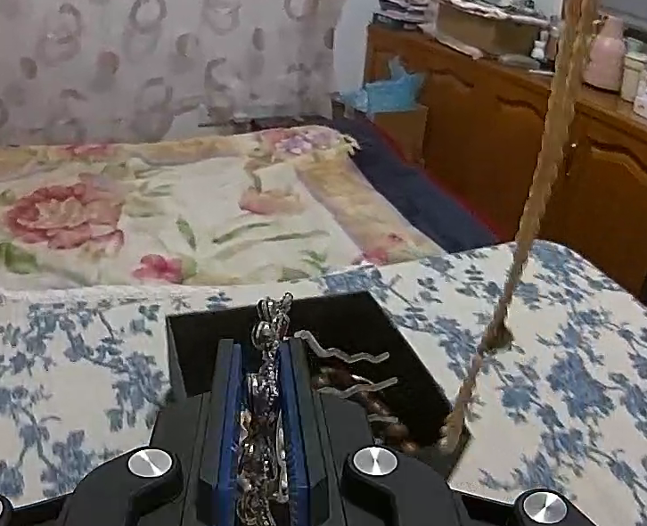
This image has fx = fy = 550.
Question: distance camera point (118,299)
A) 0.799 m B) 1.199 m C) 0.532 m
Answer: A) 0.799 m

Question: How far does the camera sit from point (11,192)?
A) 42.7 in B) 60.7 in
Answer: A) 42.7 in

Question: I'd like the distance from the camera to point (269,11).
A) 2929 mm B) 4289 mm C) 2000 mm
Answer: C) 2000 mm

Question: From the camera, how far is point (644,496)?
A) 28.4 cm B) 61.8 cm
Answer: A) 28.4 cm

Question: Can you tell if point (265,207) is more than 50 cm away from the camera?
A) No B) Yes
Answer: B) Yes

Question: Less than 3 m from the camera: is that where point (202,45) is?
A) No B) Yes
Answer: B) Yes

